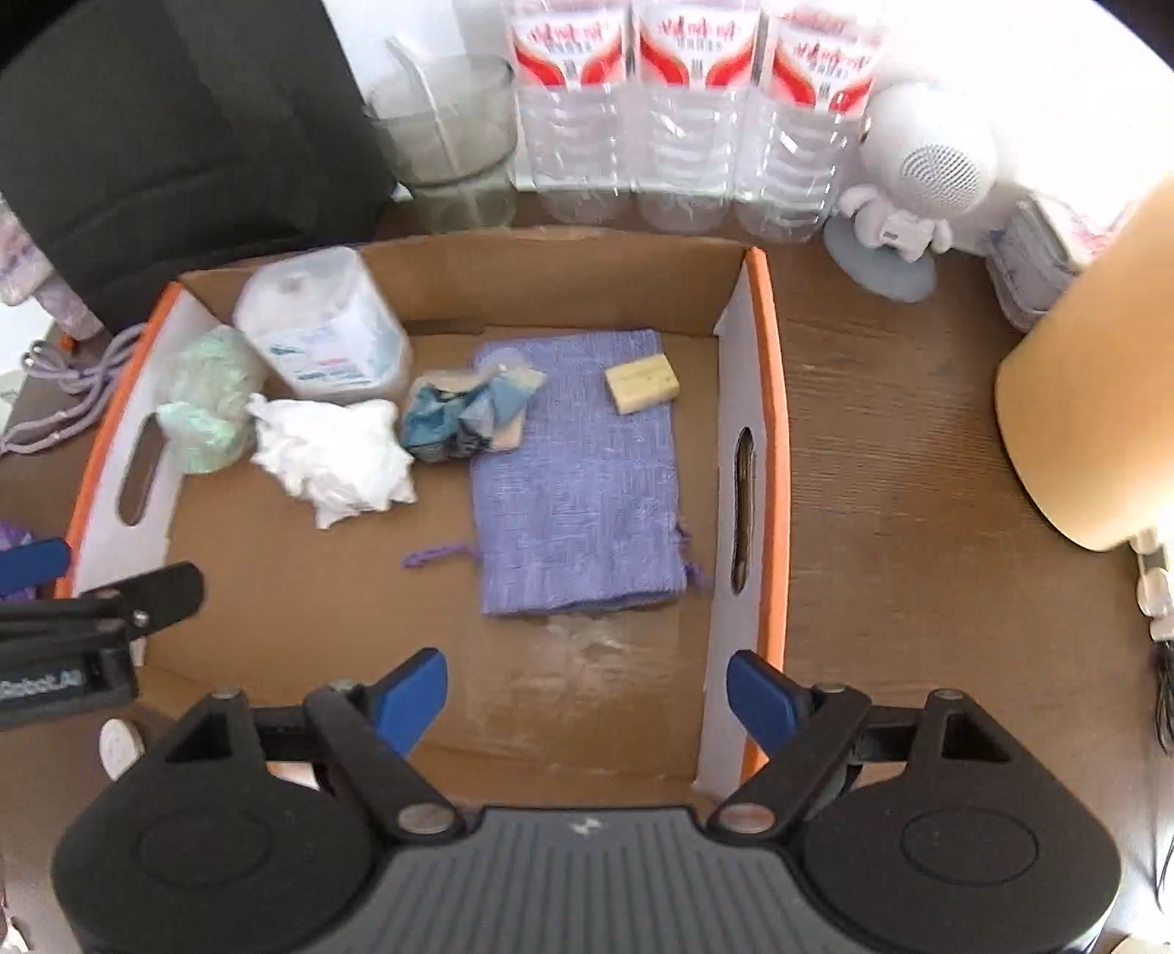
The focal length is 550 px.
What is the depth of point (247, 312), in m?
0.203
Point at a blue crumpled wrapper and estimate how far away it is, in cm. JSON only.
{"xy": [459, 415], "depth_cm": 23.8}
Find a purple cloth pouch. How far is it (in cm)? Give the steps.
Pixel: (580, 478)
Edge pixels: (470, 482), (676, 463)
Apparent size = √((676 - 470)² + (482 - 463)²) = 207 px
True size ≈ 9.4 cm
Distance = focal length · true size / apparent size = 550 · 9.4 / 207 = 25.0 cm
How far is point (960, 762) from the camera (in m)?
0.057
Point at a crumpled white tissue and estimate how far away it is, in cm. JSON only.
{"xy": [338, 459], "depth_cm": 23.4}
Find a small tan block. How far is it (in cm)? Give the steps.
Pixel: (643, 382)
Edge pixels: (610, 394), (674, 372)
Apparent size = √((674 - 610)² + (394 - 372)²) = 68 px
True size ≈ 3.2 cm
Distance = focal length · true size / apparent size = 550 · 3.2 / 68 = 25.9 cm
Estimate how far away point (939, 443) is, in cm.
25.1
